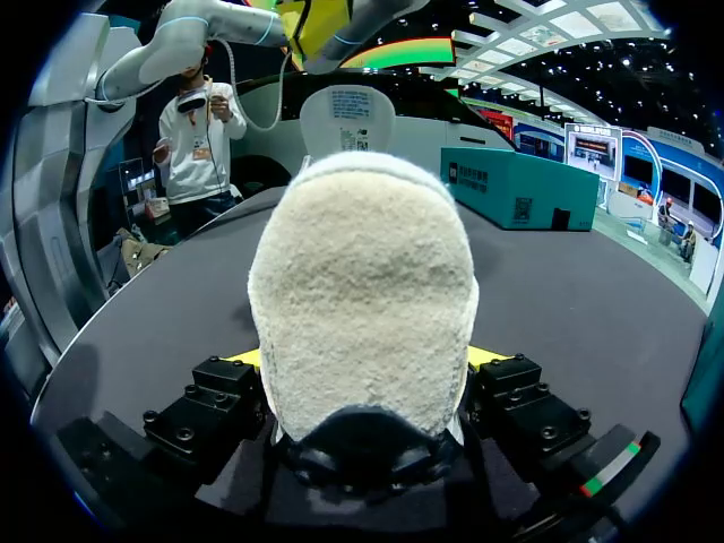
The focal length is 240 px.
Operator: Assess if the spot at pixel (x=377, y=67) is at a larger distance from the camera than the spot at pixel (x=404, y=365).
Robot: Yep
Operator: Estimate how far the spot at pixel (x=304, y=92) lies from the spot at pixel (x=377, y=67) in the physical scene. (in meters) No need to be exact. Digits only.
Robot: 0.9
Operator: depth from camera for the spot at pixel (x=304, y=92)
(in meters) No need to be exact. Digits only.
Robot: 2.1
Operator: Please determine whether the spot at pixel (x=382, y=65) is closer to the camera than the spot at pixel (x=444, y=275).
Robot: Nope
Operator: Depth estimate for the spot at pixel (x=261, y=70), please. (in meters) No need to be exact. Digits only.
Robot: 2.1
